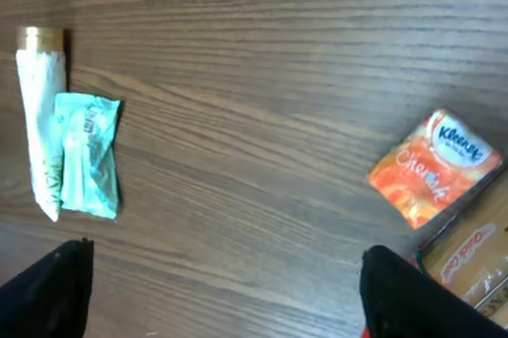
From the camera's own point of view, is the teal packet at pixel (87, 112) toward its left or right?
left
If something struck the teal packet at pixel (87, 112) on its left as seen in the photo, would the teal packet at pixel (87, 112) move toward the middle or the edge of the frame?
the middle
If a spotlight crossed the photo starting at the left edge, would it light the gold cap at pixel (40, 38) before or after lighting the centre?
before
